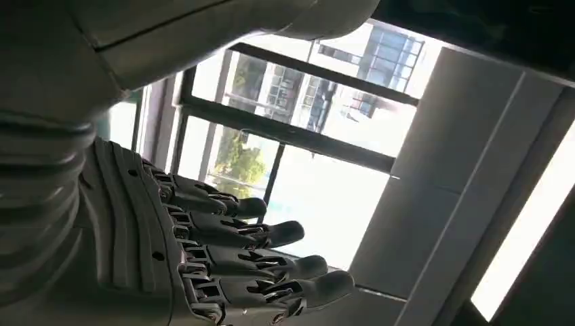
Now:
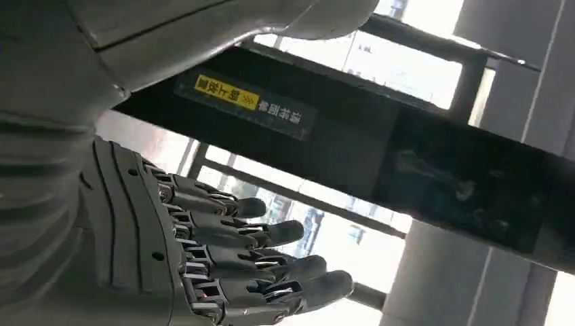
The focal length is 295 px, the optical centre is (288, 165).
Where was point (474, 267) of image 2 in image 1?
[487, 128]
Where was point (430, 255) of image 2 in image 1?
[444, 117]
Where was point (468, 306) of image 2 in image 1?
[474, 164]
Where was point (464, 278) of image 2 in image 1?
[475, 139]
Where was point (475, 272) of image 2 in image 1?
[487, 132]
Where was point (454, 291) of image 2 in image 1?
[463, 150]
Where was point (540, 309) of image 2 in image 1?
[543, 162]
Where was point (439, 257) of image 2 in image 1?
[453, 120]
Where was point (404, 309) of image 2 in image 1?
[412, 168]
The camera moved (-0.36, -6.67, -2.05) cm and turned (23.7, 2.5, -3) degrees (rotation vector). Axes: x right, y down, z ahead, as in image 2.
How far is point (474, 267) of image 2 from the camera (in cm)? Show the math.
In image 1: (487, 128)
Lens distortion: small
Without the rotation = (487, 128) rotated by (-23.7, -2.5, 3) degrees = (475, 263)
Disparity in y = 263 - 267 = -4 px, too small to triangulate
Estimated depth ≈ 267.0 cm
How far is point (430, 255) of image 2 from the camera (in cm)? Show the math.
In image 1: (444, 117)
Lens distortion: small
Without the rotation = (444, 117) rotated by (-23.7, -2.5, 3) degrees = (430, 249)
Disparity in y = 249 - 255 = -6 px, too small to triangulate
Estimated depth ≈ 274.7 cm
